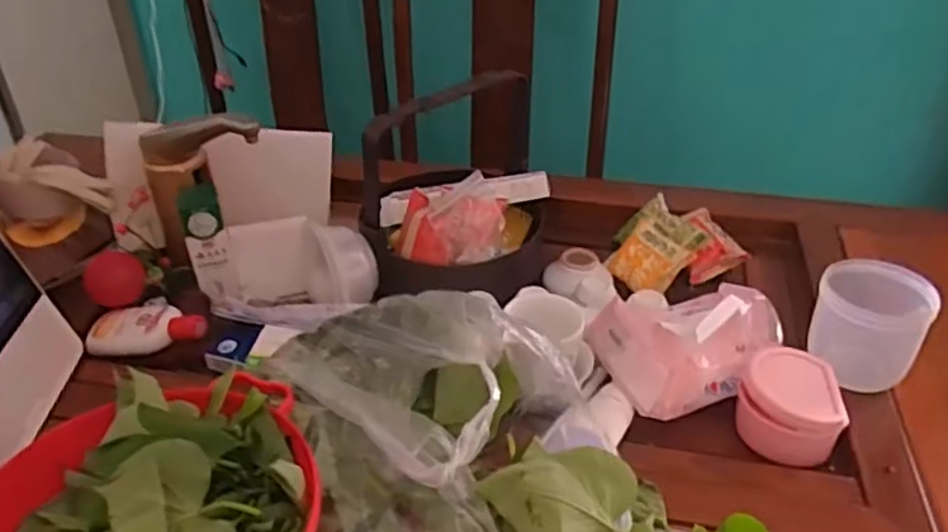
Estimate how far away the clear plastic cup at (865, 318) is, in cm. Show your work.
Edges: (874, 259), (874, 393)
Physical span ≈ 11.7 cm
Span in the image = 393 - 259 = 134 px
Focal length ≈ 740 px
Distance from the camera = focal length × physical span / span in the image = 740 × 11.7 / 134 = 64.6 cm
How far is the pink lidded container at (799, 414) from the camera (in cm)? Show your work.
Edges: (792, 348), (792, 466)
Physical span ≈ 10.2 cm
Span in the image = 466 - 348 = 118 px
Distance from the camera = focal length × physical span / span in the image = 740 × 10.2 / 118 = 64.0 cm
